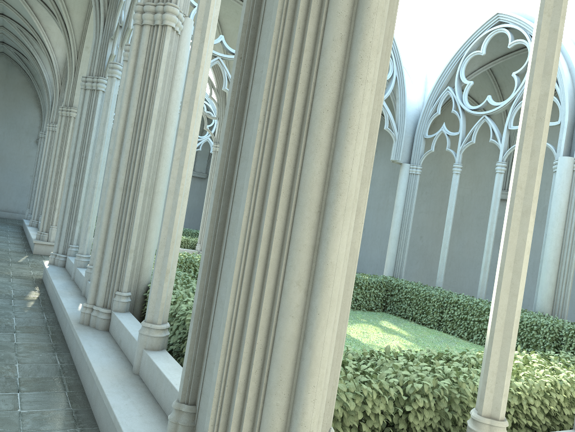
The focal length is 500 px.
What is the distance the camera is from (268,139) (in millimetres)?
2313

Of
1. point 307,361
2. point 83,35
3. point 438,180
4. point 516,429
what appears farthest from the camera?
point 438,180

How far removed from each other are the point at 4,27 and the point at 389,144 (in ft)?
53.5

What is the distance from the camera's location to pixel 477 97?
54.0ft

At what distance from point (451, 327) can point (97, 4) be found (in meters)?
9.77

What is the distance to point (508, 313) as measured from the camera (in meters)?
3.25

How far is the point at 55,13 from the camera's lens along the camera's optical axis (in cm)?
1352

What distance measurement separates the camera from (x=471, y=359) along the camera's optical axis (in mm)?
4294

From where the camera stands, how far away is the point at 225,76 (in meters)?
11.1

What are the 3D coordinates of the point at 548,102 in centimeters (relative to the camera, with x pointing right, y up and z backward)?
(171, 74, -326)

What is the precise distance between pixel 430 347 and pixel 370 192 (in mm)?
13553

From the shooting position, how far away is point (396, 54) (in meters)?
13.4

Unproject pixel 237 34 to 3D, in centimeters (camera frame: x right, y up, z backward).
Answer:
(-149, 540, -1480)

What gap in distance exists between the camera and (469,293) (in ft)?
54.9

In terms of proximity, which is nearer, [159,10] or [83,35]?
[159,10]

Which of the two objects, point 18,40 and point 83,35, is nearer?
point 83,35

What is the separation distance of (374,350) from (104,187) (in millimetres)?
4839

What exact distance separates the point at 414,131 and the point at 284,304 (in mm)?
12674

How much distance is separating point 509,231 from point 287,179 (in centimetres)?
178

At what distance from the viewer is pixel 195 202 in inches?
1140

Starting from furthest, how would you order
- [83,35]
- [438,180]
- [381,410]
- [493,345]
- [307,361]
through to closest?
[438,180] > [83,35] > [381,410] > [493,345] > [307,361]

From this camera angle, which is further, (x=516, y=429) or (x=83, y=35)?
(x=83, y=35)

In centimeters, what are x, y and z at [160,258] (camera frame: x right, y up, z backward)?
(-110, -37, -433)
